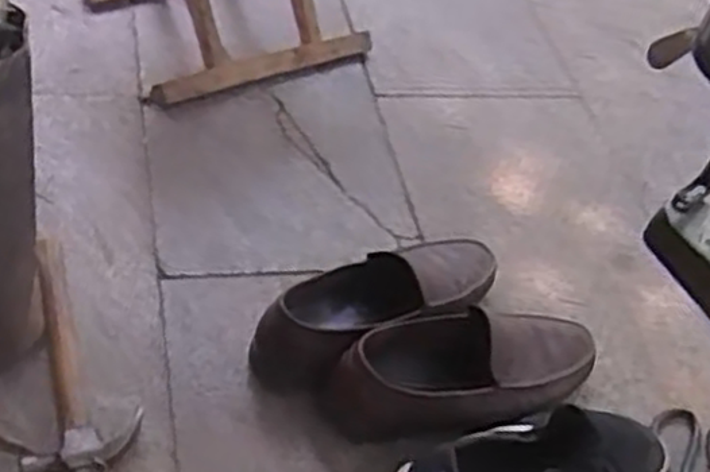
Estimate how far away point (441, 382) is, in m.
0.800
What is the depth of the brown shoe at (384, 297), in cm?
89.1
